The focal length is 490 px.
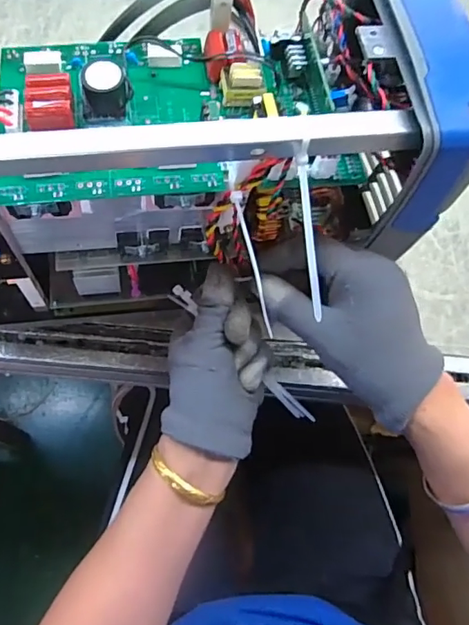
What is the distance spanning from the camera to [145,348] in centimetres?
45.4

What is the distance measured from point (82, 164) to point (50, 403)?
0.98m

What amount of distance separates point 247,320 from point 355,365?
8.1 cm

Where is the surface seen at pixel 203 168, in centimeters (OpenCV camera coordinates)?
(-2.1, -8.7, 29.1)

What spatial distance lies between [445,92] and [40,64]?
0.791ft

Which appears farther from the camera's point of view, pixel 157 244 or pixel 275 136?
pixel 157 244

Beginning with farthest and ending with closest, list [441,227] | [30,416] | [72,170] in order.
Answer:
[30,416]
[441,227]
[72,170]

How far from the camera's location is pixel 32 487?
3.703 feet

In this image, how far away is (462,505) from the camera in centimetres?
34.0

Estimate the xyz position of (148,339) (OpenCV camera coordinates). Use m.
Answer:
(-0.084, 0.025, 0.459)

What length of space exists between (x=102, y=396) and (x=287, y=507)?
704mm

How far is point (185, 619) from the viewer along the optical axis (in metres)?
0.47

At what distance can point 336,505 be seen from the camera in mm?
610

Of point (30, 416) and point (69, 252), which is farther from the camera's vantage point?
point (30, 416)

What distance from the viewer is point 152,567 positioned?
13.40 inches

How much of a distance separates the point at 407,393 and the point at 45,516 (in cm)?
108.3

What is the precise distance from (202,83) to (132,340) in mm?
237

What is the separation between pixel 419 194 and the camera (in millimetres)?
302

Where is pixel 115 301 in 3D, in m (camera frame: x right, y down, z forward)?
(-0.109, -0.010, 0.427)

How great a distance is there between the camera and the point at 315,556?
576mm

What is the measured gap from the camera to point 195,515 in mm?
355

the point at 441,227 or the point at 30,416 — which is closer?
the point at 441,227

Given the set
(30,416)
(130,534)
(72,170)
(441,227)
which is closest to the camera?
(72,170)
